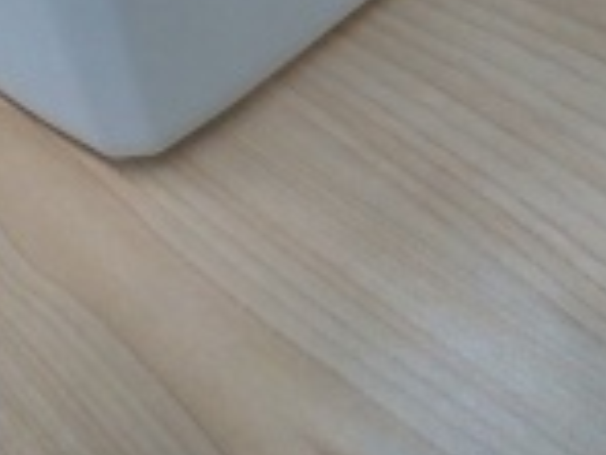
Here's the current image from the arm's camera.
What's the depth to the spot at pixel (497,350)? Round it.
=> 15 centimetres
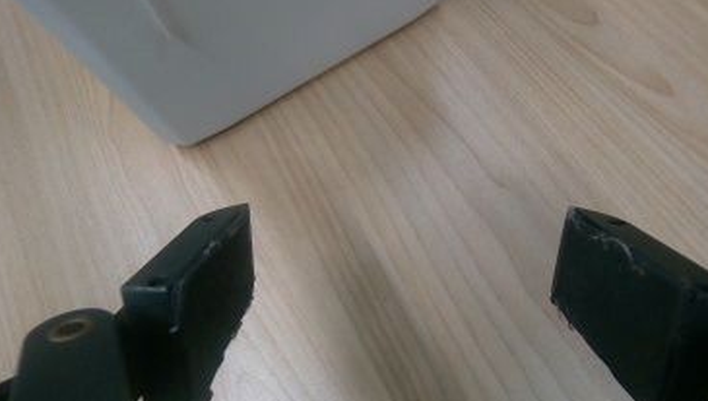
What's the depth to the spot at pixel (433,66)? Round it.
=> 21 centimetres
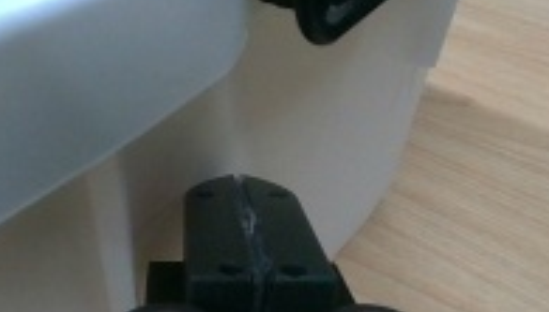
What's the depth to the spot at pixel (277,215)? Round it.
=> 9 centimetres
